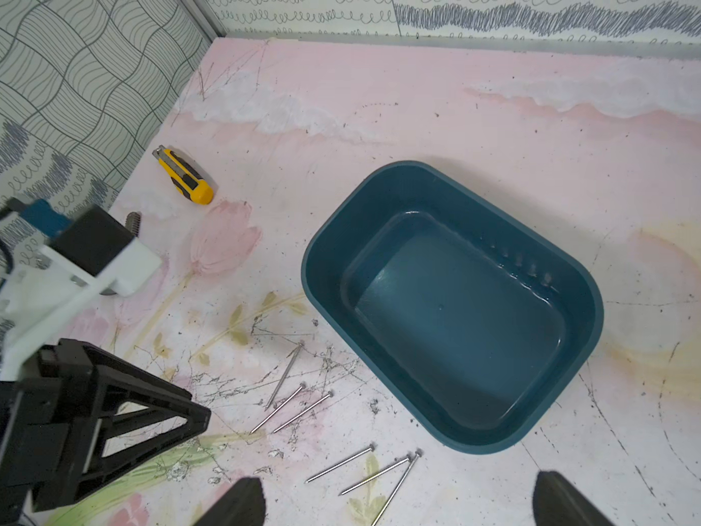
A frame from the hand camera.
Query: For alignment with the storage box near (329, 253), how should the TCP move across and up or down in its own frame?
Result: To line the gripper up with the storage box near (329, 253) in its own frame, it should move 7.0 cm left and 3.3 cm down.
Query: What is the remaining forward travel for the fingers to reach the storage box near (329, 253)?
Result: To be level with the storage box near (329, 253), the gripper must still advance 27.5 cm.
